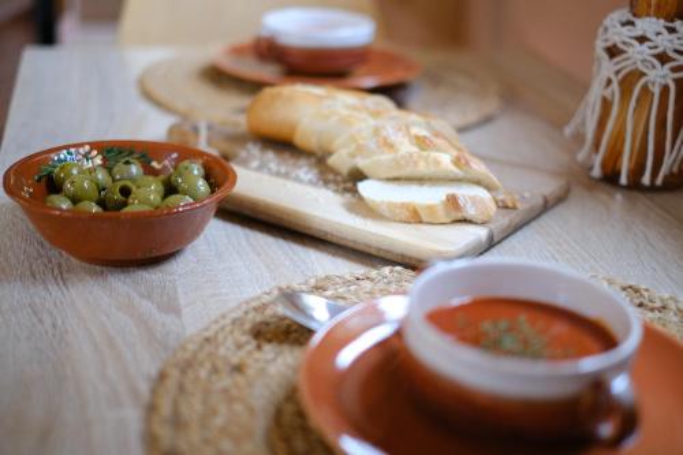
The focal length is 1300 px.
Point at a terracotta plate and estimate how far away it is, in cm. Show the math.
Location: (358, 78)
Opposite edges: (213, 62), (418, 73)
Size in the image = √((418 − 213)² + (73 − 62)²) = 205 px
Actual size ≈ 20.6 cm
Depth = focal length × actual size ÷ size in the image = 1300 × 20.6 ÷ 205 = 130.6 cm
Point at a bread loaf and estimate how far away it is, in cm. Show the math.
Location: (381, 150)
Opposite edges: (256, 96), (493, 202)
Size in the image = √((493 − 256)² + (202 − 96)²) = 260 px
Actual size ≈ 19.9 cm
Depth = focal length × actual size ÷ size in the image = 1300 × 19.9 ÷ 260 = 99.5 cm
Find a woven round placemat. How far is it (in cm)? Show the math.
Location: (235, 94)
Opposite edges: (140, 84), (497, 94)
Size in the image = √((497 − 140)² + (94 − 84)²) = 357 px
Actual size ≈ 35.2 cm
Depth = focal length × actual size ÷ size in the image = 1300 × 35.2 ÷ 357 = 128.2 cm
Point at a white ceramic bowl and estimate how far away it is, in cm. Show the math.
Location: (522, 376)
Opposite edges: (407, 316), (629, 387)
Size in the image = √((629 − 407)² + (387 − 316)²) = 233 px
Actual size ≈ 12.0 cm
Depth = focal length × actual size ÷ size in the image = 1300 × 12.0 ÷ 233 = 67.0 cm
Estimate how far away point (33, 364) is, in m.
0.77
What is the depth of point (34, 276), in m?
0.86
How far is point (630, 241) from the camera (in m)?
0.95
